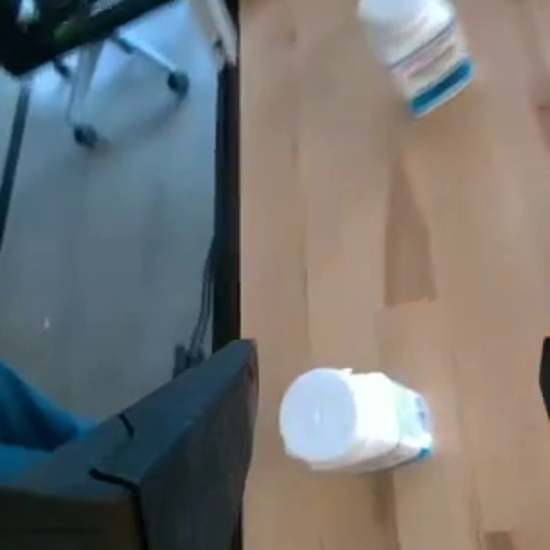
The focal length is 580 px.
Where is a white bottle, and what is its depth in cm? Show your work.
Location: (407, 15)
Edge pixels: (380, 57), (455, 11)
Size in the image = √((455 − 380)² + (57 − 11)²) = 88 px
Actual size ≈ 5.0 cm
Depth = focal length × actual size / size in the image = 580 × 5.0 / 88 = 33.0 cm
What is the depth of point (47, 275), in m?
1.56
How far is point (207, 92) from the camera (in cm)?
155.1
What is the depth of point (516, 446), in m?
0.28
